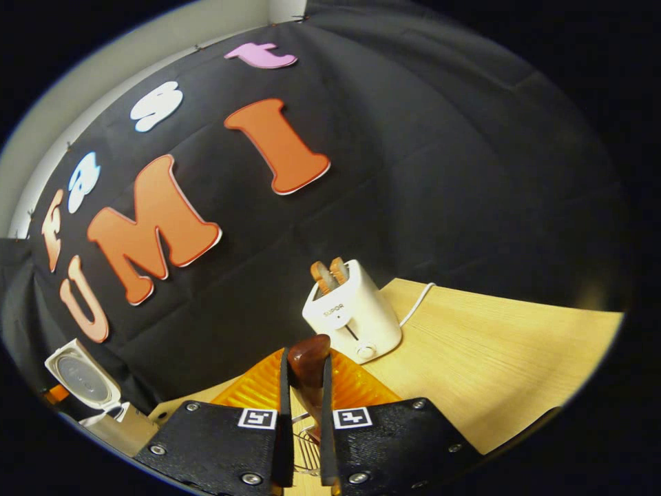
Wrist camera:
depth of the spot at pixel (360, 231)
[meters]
~0.566m
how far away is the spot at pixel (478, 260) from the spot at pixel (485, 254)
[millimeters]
~27mm
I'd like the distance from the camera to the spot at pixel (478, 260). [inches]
~18.9in
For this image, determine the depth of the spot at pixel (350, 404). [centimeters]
~7.4cm
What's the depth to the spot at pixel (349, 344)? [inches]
~13.1in
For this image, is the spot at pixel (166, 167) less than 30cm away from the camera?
no
